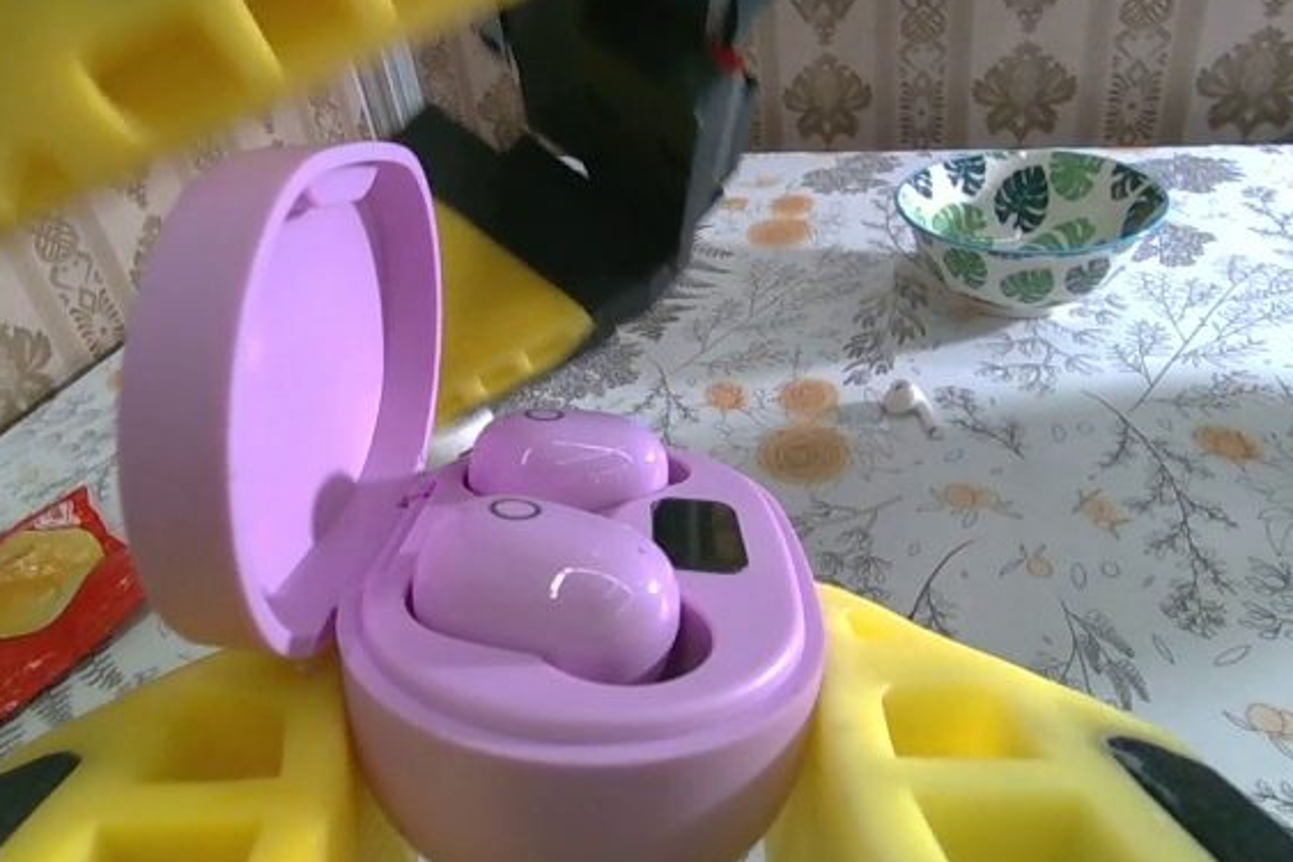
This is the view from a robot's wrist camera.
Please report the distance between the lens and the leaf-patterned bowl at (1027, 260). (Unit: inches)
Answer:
16in from the camera.
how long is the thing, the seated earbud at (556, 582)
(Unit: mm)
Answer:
Approximately 20mm.
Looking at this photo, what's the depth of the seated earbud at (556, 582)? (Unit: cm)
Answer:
Maybe 6cm.
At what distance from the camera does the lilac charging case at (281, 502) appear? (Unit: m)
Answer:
Around 0.08m.
